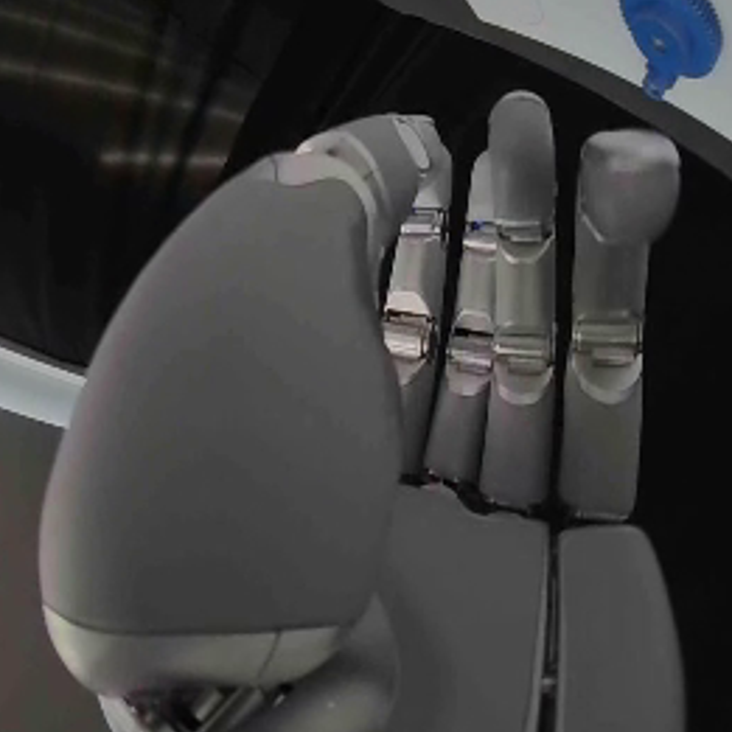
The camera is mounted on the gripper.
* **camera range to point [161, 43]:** 64.2 centimetres
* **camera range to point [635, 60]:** 18.0 centimetres
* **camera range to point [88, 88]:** 62.3 centimetres
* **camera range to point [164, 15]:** 60.4 centimetres
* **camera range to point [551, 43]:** 24.5 centimetres
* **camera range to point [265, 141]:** 90.9 centimetres
